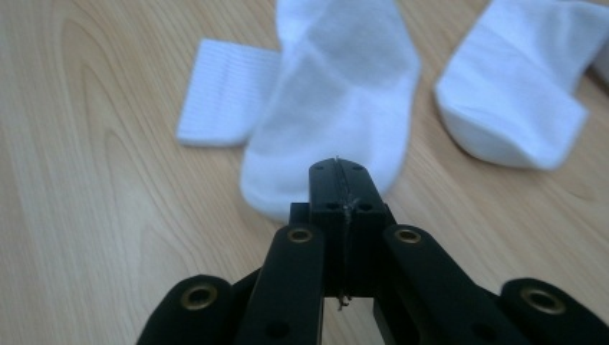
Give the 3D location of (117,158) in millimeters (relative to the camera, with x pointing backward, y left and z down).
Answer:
(-162, 97, -7)

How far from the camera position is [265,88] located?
183 mm

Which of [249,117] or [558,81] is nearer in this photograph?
[249,117]

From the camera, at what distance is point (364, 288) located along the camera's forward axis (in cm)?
7.9

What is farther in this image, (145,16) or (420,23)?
(420,23)

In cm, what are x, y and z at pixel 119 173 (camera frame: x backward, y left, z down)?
(-15.9, 9.4, 0.1)

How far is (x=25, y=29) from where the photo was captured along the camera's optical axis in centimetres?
18.9

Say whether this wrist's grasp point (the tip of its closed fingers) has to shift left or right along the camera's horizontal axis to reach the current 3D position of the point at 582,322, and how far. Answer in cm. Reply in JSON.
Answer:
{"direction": "right", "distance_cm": 3.6}

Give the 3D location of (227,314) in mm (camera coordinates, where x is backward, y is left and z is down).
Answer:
(-54, 13, 25)

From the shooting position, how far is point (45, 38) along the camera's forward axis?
187mm

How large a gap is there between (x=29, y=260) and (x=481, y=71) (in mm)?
268

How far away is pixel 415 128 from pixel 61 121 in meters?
0.199

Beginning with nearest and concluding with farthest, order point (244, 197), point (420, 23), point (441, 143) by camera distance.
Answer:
point (244, 197) → point (441, 143) → point (420, 23)

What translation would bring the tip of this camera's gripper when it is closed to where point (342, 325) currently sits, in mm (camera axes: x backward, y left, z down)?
(-28, -9, 63)

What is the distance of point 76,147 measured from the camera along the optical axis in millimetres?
162

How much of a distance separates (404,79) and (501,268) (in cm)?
11.6

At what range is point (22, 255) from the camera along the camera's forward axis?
0.139 m

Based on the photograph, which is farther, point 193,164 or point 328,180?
point 193,164

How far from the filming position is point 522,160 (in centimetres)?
16.6

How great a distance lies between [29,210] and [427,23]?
0.868 ft

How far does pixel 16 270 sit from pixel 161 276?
6.2cm

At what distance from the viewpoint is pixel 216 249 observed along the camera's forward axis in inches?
5.83

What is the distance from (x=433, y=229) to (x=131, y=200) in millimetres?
154

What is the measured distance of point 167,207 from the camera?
0.505ft

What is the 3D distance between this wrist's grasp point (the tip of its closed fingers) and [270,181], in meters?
0.052

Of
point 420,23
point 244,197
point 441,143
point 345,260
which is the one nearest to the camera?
point 345,260

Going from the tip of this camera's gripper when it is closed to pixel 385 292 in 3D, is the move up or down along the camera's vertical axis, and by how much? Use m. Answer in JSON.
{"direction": "down", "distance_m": 0.022}
